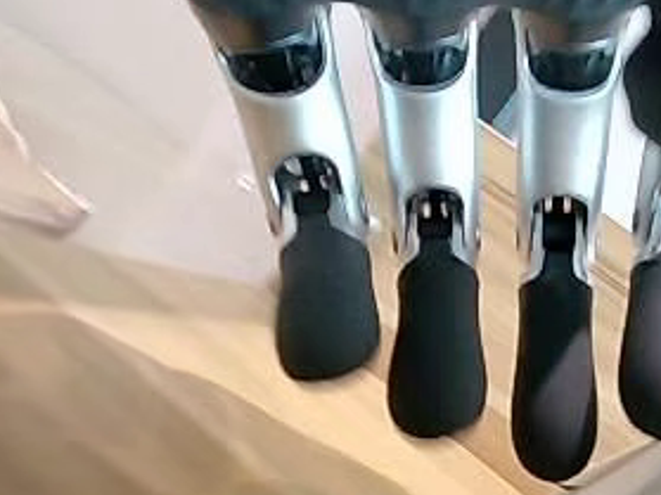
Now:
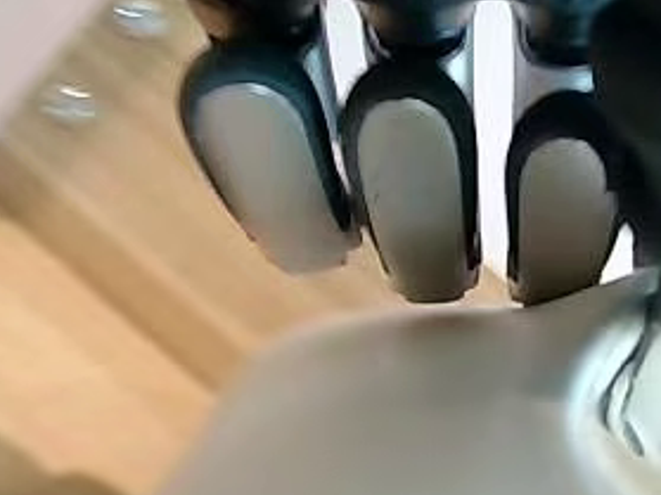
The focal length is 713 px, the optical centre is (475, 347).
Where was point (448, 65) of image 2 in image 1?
on the gripper
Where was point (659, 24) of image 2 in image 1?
on the gripper
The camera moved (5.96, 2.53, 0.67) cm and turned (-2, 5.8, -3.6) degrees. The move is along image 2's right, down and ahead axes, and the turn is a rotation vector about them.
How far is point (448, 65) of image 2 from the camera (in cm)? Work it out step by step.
Match in image 1: it moves with the camera, so can't triangulate
Depth by eye ≈ 8.8 cm
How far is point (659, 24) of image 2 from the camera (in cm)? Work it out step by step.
Match in image 1: it moves with the camera, so can't triangulate
Depth by eye ≈ 5.0 cm
